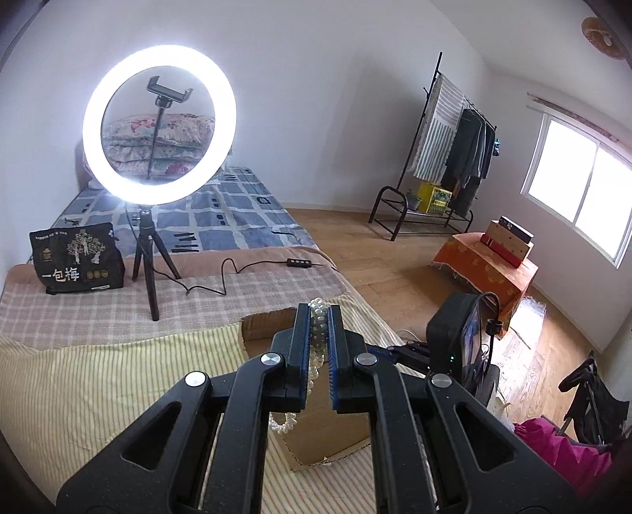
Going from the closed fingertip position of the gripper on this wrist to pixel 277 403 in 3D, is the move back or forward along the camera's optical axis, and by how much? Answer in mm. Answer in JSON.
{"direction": "back", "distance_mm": 66}

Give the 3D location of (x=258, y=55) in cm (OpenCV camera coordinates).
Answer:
(-37.0, -123.4, 115.5)

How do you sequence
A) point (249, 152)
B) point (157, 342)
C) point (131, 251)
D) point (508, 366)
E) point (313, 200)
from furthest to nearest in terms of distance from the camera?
point (313, 200), point (249, 152), point (508, 366), point (131, 251), point (157, 342)

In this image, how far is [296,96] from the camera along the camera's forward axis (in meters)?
1.44

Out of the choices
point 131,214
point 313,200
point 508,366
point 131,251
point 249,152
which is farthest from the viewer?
point 313,200

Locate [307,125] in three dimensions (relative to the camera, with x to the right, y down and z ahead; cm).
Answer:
(-7.2, -89.8, 160.1)

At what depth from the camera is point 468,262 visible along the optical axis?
1.42 m

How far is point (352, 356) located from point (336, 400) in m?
0.02

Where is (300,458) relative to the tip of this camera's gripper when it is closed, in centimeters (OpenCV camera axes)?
(-2.3, 24.8, 11.0)

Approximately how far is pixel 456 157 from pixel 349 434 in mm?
2297

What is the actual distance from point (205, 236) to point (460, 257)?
1542 millimetres

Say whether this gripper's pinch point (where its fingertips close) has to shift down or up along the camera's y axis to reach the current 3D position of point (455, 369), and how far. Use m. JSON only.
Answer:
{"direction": "down", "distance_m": 0.050}

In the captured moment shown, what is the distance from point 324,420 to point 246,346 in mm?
184

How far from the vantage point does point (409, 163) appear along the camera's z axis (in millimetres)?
1771

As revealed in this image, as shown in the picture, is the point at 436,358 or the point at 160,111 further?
the point at 160,111

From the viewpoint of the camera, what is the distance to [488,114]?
2.21m

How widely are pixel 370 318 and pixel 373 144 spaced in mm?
1796

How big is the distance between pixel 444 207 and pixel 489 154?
2.569 ft

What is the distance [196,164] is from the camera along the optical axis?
1.109ft

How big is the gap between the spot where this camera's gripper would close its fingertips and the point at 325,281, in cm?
50.2

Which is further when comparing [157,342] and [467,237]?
[467,237]

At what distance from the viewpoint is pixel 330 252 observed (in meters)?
1.48

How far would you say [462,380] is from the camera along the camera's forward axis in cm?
13.1

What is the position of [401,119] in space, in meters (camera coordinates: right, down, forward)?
(0.772, -1.188, 1.895)

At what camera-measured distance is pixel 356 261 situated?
1.47 metres

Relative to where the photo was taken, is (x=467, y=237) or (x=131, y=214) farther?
(x=467, y=237)

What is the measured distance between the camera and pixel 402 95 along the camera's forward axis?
5.734ft
